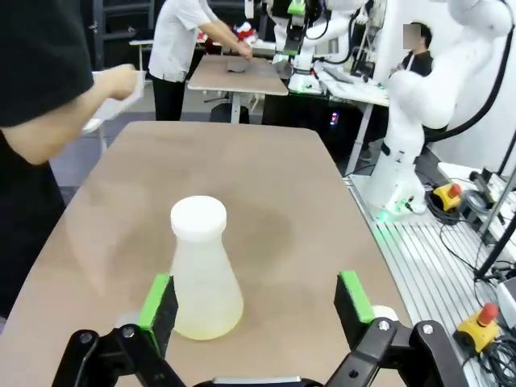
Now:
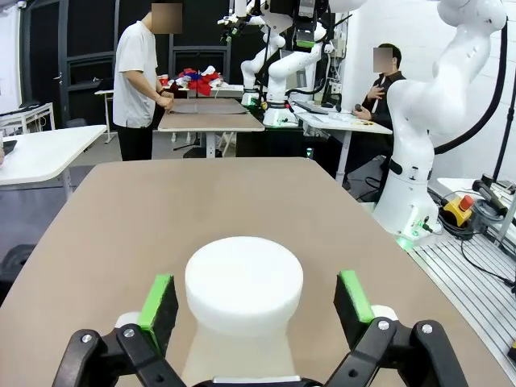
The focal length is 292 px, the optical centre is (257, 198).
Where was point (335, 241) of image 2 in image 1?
[310, 206]
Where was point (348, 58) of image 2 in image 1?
[385, 28]
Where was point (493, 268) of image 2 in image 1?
[467, 255]
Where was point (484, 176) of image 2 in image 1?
[484, 169]
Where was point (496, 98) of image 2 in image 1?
[490, 100]
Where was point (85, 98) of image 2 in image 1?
[119, 47]
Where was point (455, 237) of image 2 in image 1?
[438, 220]
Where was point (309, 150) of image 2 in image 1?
[334, 115]
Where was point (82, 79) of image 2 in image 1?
[117, 28]
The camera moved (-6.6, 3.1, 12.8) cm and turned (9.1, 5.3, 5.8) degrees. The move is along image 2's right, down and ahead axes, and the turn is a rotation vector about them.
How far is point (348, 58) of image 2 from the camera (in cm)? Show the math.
Same point in image 1: (385, 28)
Lens distortion: too large to triangulate
Estimated depth: about 394.6 cm
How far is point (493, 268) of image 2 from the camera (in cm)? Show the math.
Same point in image 1: (467, 255)
Lens distortion: too large to triangulate
Estimated depth: about 58.0 cm
